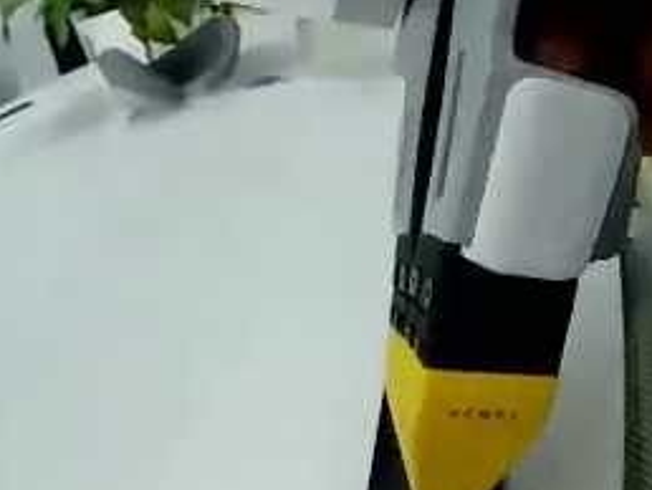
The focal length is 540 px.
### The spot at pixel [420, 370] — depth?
89 mm

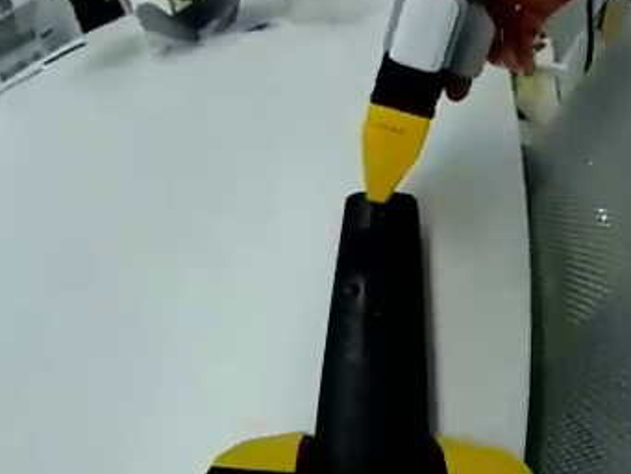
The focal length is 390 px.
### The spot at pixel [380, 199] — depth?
175 mm

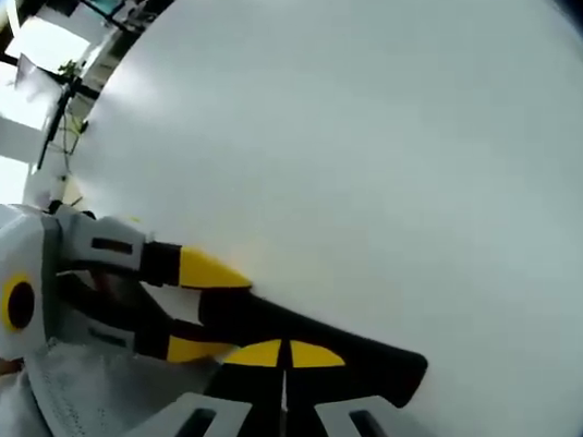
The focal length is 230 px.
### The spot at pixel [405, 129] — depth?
134 mm

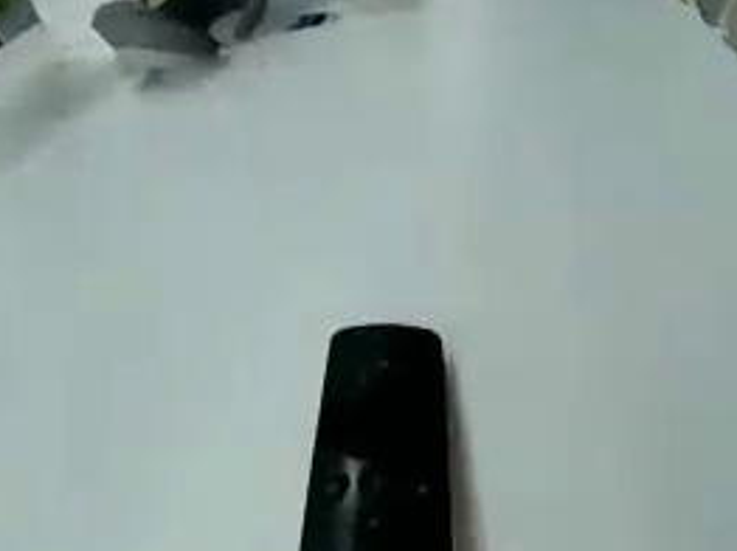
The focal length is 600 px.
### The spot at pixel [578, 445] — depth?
169 mm

